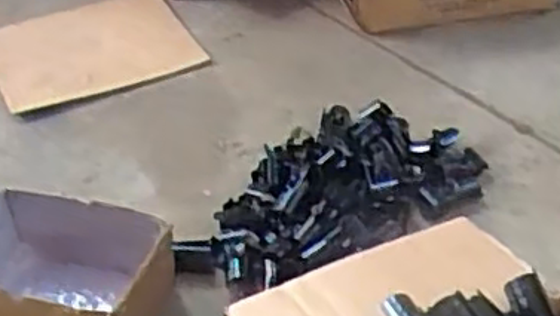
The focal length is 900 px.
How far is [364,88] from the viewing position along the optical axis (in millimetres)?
1257

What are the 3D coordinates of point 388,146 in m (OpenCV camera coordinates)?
(0.136, -0.015, 1.118)

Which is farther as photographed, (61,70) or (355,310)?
(61,70)

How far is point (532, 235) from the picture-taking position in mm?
1050

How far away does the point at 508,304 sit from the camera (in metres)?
0.766

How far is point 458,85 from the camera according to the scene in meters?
1.282

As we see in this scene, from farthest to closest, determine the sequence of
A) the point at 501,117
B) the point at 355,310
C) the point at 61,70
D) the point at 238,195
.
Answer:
the point at 61,70
the point at 501,117
the point at 238,195
the point at 355,310

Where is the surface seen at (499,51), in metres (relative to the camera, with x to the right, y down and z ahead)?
(0.331, -0.161, 1.345)

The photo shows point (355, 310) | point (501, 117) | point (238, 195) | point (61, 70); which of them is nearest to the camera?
point (355, 310)

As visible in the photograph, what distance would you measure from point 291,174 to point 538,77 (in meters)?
0.442

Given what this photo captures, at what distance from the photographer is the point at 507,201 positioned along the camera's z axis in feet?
3.571

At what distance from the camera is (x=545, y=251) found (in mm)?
1028

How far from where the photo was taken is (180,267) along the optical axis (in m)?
1.032

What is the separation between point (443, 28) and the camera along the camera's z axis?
54.51 inches

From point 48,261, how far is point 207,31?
559 mm

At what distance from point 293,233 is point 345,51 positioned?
17.12 inches

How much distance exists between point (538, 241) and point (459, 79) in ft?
1.077

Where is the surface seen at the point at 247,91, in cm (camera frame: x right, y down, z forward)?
(-4.6, -9.4, 125.6)

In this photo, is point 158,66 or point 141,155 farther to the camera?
point 158,66

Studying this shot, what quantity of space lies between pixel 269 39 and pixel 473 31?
0.318 meters

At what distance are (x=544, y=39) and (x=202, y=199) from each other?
0.596m

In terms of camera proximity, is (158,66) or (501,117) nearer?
(501,117)

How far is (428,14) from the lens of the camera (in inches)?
54.94
